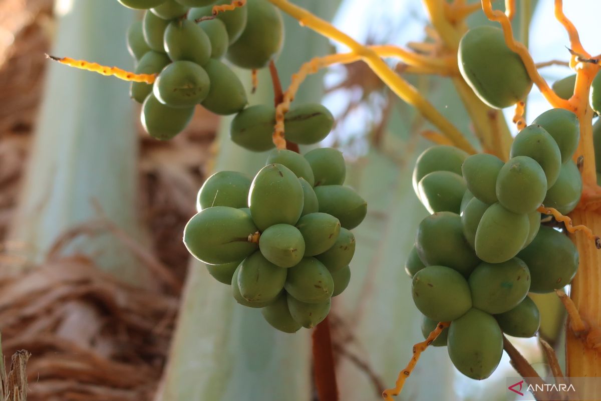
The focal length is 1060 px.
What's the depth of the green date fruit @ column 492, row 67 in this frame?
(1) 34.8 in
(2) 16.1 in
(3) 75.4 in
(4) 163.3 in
(2)
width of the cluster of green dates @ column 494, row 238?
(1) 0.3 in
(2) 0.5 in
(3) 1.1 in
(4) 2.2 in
(4)
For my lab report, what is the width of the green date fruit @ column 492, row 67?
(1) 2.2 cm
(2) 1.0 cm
(1)
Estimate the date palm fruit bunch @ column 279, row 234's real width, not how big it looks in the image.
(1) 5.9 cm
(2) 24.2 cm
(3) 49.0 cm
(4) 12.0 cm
(1)
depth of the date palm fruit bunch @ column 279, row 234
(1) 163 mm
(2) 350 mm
(2)
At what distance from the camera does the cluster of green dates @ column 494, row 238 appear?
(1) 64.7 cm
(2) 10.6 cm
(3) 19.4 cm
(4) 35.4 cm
(4)
